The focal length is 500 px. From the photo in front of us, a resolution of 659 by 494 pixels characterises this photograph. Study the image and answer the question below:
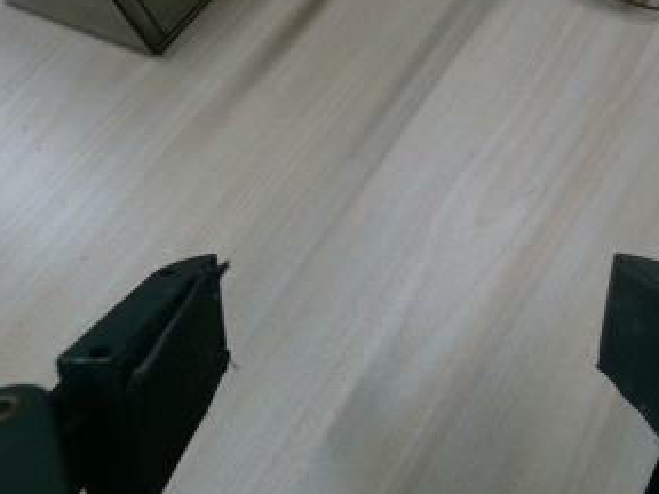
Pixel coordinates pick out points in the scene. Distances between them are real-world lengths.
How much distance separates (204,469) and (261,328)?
0.135 ft

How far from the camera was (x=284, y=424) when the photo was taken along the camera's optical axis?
0.451 feet

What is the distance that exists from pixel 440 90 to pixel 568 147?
5.1 cm

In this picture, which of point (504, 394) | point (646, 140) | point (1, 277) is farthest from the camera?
point (1, 277)

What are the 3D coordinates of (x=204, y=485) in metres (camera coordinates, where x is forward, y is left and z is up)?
(0.136, 0.033, -0.064)

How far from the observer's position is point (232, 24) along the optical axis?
227 mm

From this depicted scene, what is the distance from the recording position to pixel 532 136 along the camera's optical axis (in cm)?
15.8

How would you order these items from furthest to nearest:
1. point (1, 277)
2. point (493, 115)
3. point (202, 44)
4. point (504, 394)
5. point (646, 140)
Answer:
point (202, 44)
point (1, 277)
point (493, 115)
point (646, 140)
point (504, 394)

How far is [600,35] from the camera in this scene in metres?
0.17

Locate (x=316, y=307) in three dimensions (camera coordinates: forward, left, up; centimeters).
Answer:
(15.1, 0.3, -1.8)

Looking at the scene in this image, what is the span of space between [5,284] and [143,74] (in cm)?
10.4

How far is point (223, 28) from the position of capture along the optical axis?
0.744ft

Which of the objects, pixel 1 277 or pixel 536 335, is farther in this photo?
pixel 1 277

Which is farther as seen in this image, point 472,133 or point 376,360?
point 472,133

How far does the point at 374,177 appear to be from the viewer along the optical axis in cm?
16.8

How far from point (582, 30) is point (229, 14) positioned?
15.2cm

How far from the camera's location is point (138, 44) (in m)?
0.23

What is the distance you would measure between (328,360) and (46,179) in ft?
0.47

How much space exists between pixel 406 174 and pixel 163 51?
13.5 centimetres

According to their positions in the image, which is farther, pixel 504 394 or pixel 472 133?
pixel 472 133

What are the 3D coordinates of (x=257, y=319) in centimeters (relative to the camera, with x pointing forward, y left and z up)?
(15.4, 2.2, -2.2)

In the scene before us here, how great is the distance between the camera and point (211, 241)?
17.3cm

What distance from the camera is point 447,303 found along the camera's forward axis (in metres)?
0.14
